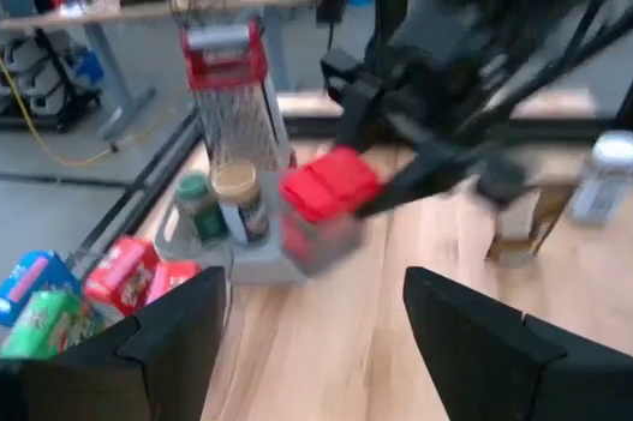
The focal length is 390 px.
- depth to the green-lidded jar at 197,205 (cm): 51.3
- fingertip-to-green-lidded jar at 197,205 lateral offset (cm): left 12.3
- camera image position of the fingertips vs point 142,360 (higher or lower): higher
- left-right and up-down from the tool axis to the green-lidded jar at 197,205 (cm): left 12.3, down 10.2
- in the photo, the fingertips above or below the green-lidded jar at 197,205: below
